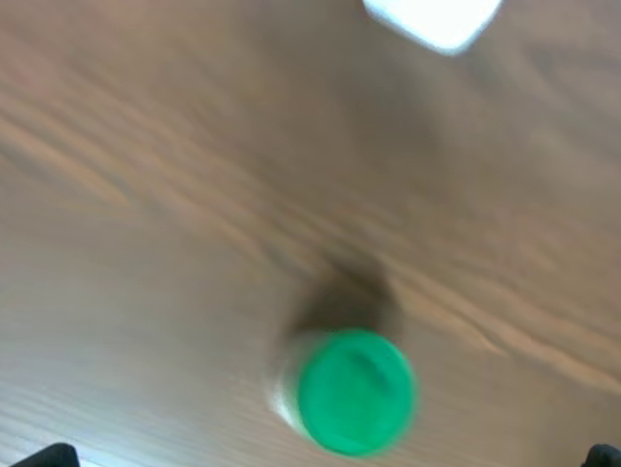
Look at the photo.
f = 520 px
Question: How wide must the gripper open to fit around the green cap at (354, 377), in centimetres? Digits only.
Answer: 6.6

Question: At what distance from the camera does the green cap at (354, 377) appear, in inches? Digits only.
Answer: 11.1

